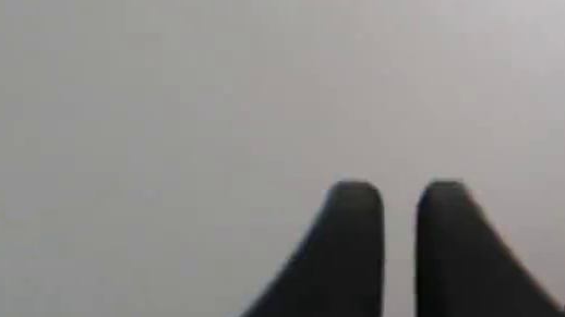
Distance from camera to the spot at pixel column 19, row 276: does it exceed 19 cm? yep
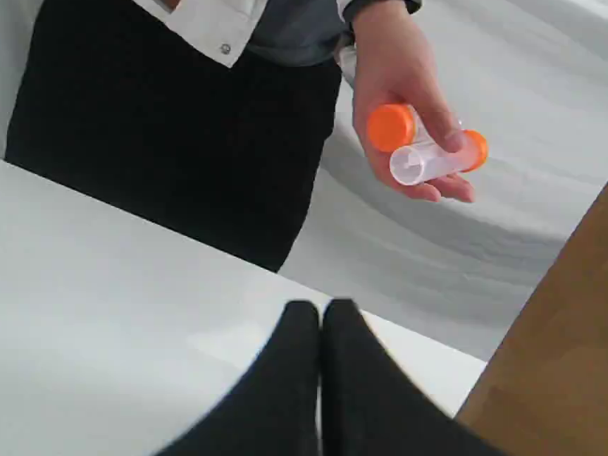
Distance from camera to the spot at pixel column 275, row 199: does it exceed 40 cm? yep
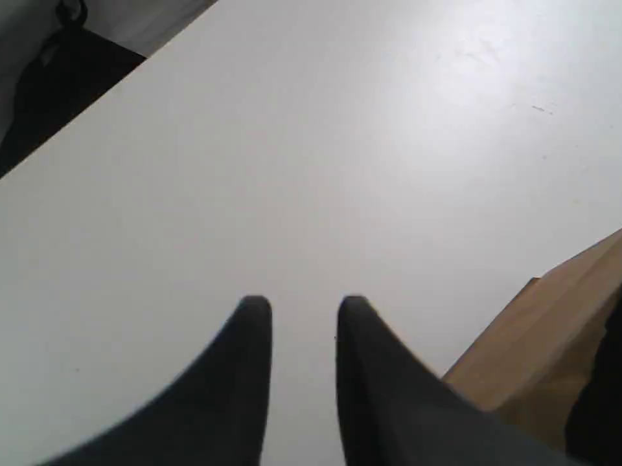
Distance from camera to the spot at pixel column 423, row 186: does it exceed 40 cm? yep
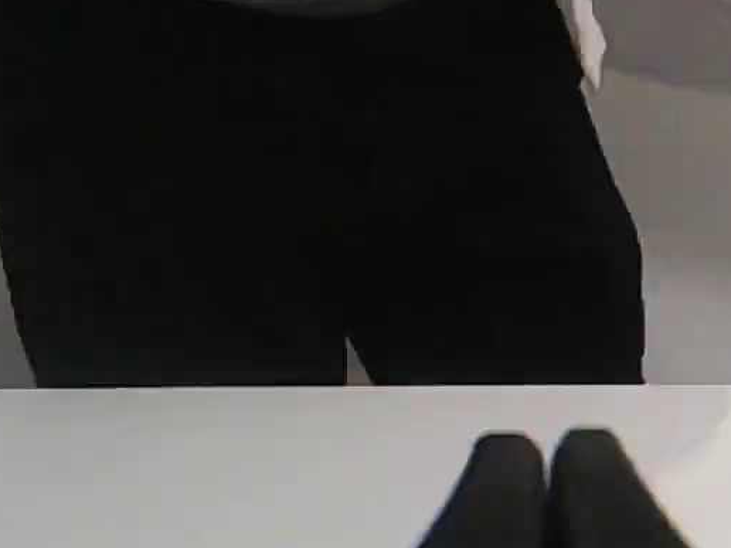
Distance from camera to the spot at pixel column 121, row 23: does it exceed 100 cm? nope
